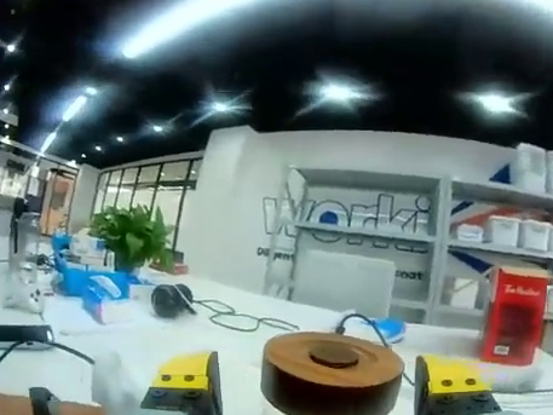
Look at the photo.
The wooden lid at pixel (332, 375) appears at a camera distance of 0.10 m.
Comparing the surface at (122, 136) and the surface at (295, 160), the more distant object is the surface at (122, 136).
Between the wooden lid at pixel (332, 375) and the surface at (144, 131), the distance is 4.97 m.
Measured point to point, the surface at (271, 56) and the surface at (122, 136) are 3.55 m apart.
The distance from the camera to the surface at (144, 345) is 0.41 m.
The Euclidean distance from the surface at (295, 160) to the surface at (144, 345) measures 3.02 m.
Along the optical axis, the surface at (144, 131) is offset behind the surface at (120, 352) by 3.78 m.
